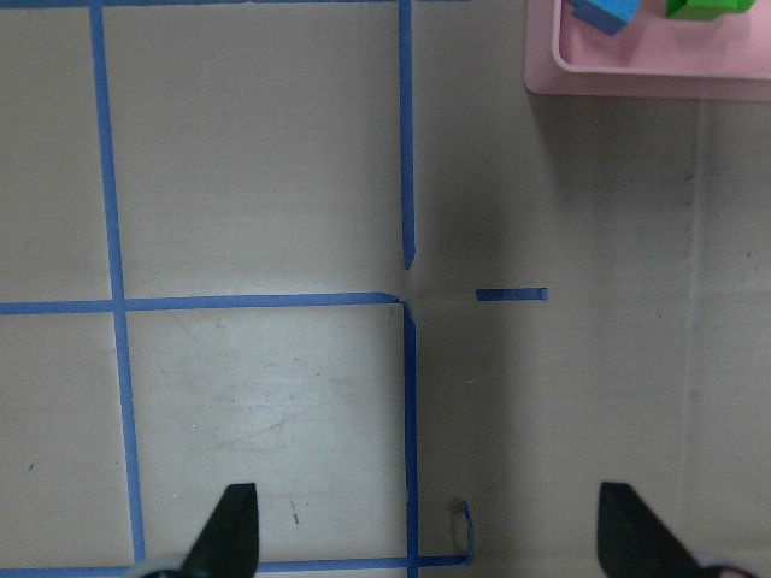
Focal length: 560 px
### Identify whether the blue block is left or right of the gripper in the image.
right

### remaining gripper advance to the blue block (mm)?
279

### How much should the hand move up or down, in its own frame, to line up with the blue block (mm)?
229 up

